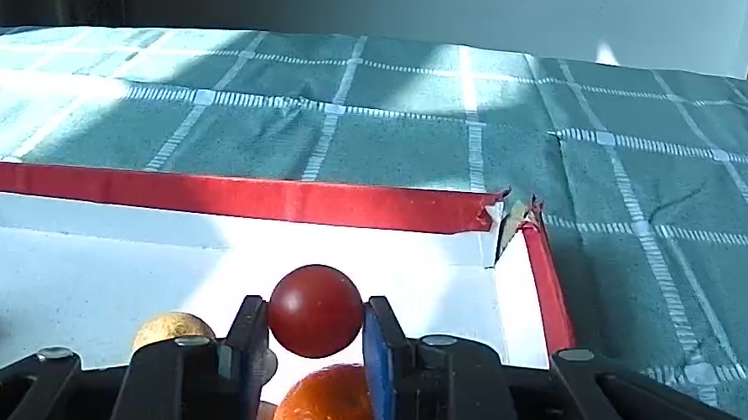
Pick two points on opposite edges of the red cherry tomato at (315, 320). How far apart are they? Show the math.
Actual size ~ 2.0 cm
Opposite edges: (315, 265), (315, 357)
Apparent size = 357 - 265 = 92 px
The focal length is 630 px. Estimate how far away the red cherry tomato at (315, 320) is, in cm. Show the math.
Distance = focal length * actual size / apparent size = 630 * 2.0 / 92 = 13.7 cm
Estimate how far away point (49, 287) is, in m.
0.248
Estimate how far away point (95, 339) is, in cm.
22.5
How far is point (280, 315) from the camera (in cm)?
13.0
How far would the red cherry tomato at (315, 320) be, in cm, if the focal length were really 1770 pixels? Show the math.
Distance = focal length * actual size / apparent size = 1770 * 2.0 / 92 = 38.5 cm
